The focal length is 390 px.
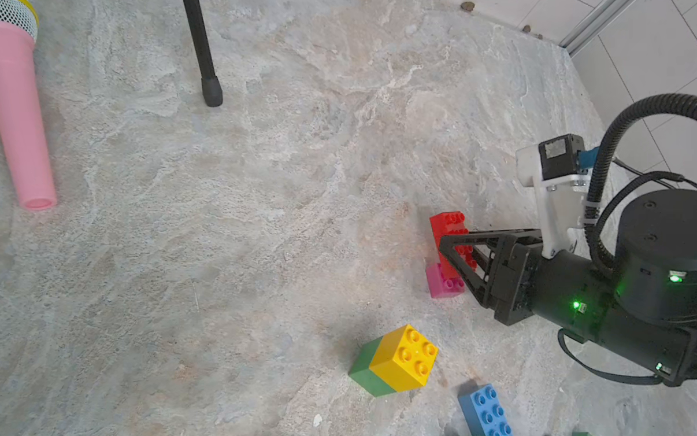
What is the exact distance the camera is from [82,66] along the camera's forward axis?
0.347 meters

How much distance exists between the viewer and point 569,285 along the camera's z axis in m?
0.302

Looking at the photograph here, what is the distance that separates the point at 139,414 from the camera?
10.10 inches

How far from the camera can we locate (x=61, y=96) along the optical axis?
32.8 centimetres

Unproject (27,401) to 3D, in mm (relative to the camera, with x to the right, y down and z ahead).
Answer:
(-196, 105, 235)

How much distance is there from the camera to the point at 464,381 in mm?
376

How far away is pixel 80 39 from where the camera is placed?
0.358 meters

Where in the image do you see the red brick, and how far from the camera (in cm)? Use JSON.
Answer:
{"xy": [449, 226], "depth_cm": 41.4}

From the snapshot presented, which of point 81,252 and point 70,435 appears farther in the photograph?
point 81,252

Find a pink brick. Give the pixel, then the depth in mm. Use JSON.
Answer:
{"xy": [443, 283], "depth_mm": 389}

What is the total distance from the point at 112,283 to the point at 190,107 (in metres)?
0.171

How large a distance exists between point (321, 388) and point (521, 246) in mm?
199

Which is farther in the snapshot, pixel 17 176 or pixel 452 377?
pixel 452 377

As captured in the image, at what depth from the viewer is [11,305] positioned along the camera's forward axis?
25.3 centimetres

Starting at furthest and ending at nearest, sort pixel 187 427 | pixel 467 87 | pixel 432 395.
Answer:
pixel 467 87 > pixel 432 395 > pixel 187 427

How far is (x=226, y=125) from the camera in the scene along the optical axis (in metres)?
0.384

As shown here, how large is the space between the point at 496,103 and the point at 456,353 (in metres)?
0.399

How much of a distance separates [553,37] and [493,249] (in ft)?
2.296

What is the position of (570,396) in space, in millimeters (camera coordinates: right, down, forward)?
(252, 190, 427)
